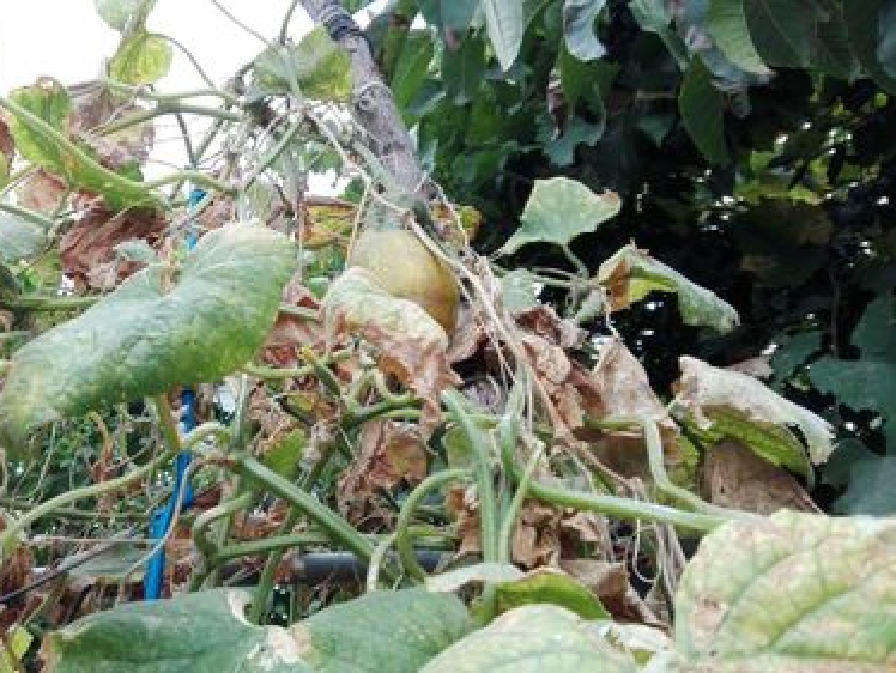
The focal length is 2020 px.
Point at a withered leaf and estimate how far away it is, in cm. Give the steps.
Position in the image: (391, 334)
Edge pixels: (336, 281), (449, 386)
Span in the image = √((449 − 336)² + (386 − 281)²) = 154 px
Real span ≈ 9.5 cm
Depth = focal length × real span ÷ span in the image = 2020 × 9.5 ÷ 154 = 124.6 cm
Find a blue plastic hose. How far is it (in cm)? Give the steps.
Position in the image: (178, 473)
Edge pixels: (159, 597), (202, 190)
Span in the image = √((202 − 159)² + (597 − 190)²) = 409 px
Real span ≈ 27.7 cm
Depth = focal length × real span ÷ span in the image = 2020 × 27.7 ÷ 409 = 136.8 cm
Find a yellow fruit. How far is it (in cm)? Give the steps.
Position in the image: (408, 271)
Edge pixels: (360, 233), (456, 307)
Span in the image = √((456 − 360)² + (307 − 233)²) = 121 px
Real span ≈ 8.6 cm
Depth = focal length × real span ÷ span in the image = 2020 × 8.6 ÷ 121 = 143.6 cm
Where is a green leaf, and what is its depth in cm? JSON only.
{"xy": [152, 334], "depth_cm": 113.3}
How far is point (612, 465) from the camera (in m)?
1.381
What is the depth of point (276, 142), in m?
1.587
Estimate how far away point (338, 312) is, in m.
1.251
